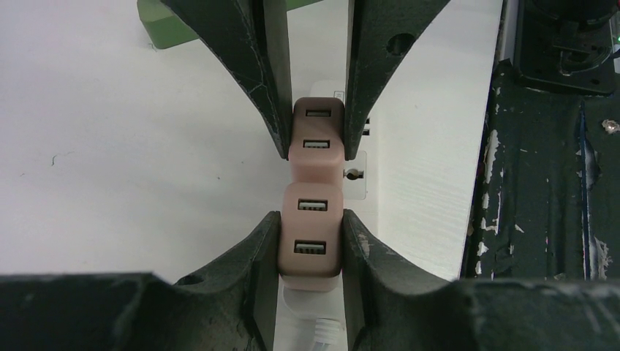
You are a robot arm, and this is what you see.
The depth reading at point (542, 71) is 10 inches.
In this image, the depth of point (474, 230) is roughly 8 inches.
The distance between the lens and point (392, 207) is 8 inches.
